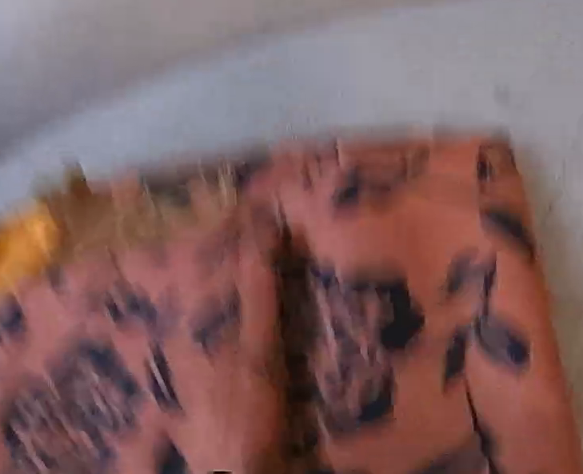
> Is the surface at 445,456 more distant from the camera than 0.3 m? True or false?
false
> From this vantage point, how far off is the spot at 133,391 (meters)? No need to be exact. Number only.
0.18
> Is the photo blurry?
Yes, it is blurry.
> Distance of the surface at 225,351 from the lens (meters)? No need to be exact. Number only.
0.17
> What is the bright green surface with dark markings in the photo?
The surface with dark markings is not green but pinkish-orange, and it looks like patterned fabric.
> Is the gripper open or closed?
It can't be told, because the gripper's fingers can't be clearly seen in the photo.
